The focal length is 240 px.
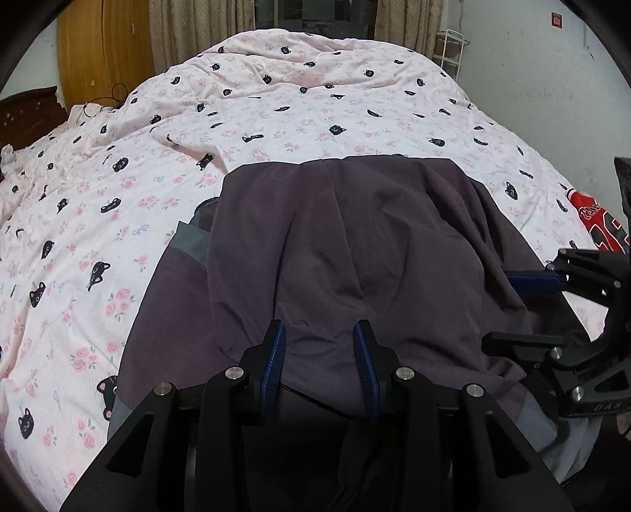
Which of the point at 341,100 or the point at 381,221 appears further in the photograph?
the point at 341,100

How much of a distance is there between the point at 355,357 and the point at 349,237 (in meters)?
0.060

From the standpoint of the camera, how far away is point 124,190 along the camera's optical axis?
0.778 feet

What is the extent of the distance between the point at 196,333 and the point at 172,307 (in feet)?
0.077

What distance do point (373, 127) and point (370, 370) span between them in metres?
0.363

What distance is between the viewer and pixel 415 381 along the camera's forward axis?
0.226 feet

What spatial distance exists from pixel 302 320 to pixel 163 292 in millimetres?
84

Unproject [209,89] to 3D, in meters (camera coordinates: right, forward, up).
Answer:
(-0.291, 0.481, 0.482)

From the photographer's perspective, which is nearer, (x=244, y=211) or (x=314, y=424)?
(x=314, y=424)

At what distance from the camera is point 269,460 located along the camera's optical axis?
7.4cm

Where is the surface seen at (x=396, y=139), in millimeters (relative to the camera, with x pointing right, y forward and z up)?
(116, 304, 186)

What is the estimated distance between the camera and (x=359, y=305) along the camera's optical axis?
0.382 ft

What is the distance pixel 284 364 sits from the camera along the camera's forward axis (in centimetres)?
9.9

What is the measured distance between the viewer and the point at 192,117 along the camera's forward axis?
16.88 inches

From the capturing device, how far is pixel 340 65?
1.704ft

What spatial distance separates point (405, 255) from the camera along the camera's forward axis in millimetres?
121
